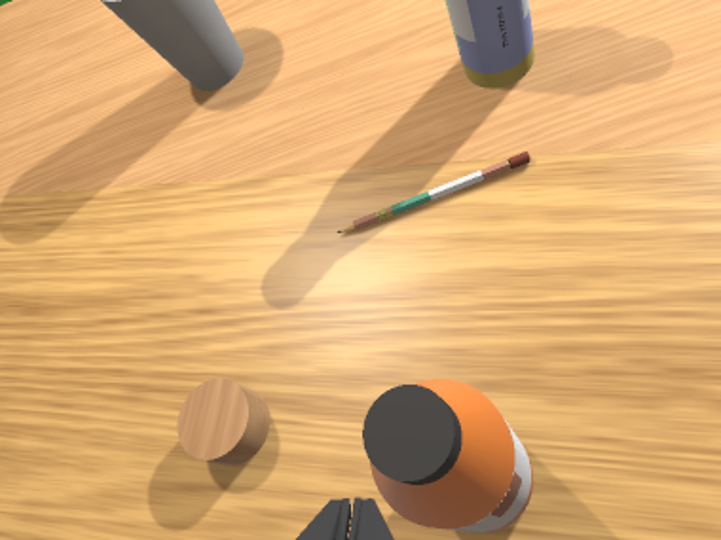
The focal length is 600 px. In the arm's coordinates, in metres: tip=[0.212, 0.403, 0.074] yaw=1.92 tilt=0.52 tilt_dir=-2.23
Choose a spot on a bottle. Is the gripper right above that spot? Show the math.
Bottle: at (431, 446)
Spot straight below the gripper: (415, 517)
Offset right in the image ≈ 0.016 m
Offset up in the image ≈ 0.019 m
Image right, in the arm's axes = (cos(yaw), sin(yaw)) = (cos(1.92), sin(1.92)) = (-0.342, 0.940)
Image up, in the arm's axes = (-sin(yaw), cos(yaw)) = (-0.940, -0.342)
Move = offset right × image right + offset up × image up = 0.016 × (-0.342, 0.940) + 0.019 × (-0.940, -0.342) = (-0.023, 0.009) m
New position = tip + move = (0.212, 0.403) + (-0.023, 0.009) = (0.189, 0.412) m
Distance to move = √((-0.023)² + 0.009²) = 0.025 m
Lined up (within 0.02 m)? 0.025 ≥ 0.02, so no
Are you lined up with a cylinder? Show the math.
Cylinder: at (222, 423)
Spot straight below the gripper: (415, 517)
Offset right in the image ≈ -0.131 m
Offset up in the image ≈ 0.055 m
Image right, in the arm's axes = (cos(yaw), sin(yaw)) = (cos(1.92), sin(1.92)) = (-0.342, 0.940)
Image up, in the arm's axes = (-sin(yaw), cos(yaw)) = (-0.940, -0.342)
Move = offset right × image right + offset up × image up = -0.131 × (-0.342, 0.940) + 0.055 × (-0.940, -0.342) = (-0.007, -0.142) m
New position = tip + move = (0.212, 0.403) + (-0.007, -0.142) = (0.205, 0.261) m
Distance to move = √((-0.007)² + (-0.142)²) = 0.142 m
Lined up (within 0.02 m)? 0.142 ≥ 0.02, so no
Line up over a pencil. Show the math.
Pencil: at (439, 192)
Spot straight below the gripper: (415, 517)
Offset right in the image ≈ -0.002 m
Offset up in the image ≈ 0.194 m
Image right, in the arm's axes = (cos(yaw), sin(yaw)) = (cos(1.92), sin(1.92)) = (-0.342, 0.940)
Image up, in the arm's axes = (-sin(yaw), cos(yaw)) = (-0.940, -0.342)
Move = offset right × image right + offset up × image up = -0.002 × (-0.342, 0.940) + 0.194 × (-0.940, -0.342) = (-0.182, -0.068) m
New position = tip + move = (0.212, 0.403) + (-0.182, -0.068) = (0.030, 0.335) m
Distance to move = √((-0.182)² + (-0.068)²) = 0.194 m
Lined up before the move (within 0.02 m)? 0.194 ≥ 0.02, so no
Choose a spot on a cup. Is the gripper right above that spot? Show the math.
Cup: at (167, 4)
Spot straight below the gripper: (415, 517)
Offset right in the image ≈ -0.168 m
Offset up in the image ≈ 0.334 m
Image right, in the arm's axes = (cos(yaw), sin(yaw)) = (cos(1.92), sin(1.92)) = (-0.342, 0.940)
Image up, in the arm's axes = (-sin(yaw), cos(yaw)) = (-0.940, -0.342)
Move = offset right × image right + offset up × image up = -0.168 × (-0.342, 0.940) + 0.334 × (-0.940, -0.342) = (-0.257, -0.272) m
New position = tip + move = (0.212, 0.403) + (-0.257, -0.272) = (-0.045, 0.131) m
Distance to move = √((-0.257)² + (-0.272)²) = 0.374 m
Lined up (within 0.02 m)? 0.374 ≥ 0.02, so no
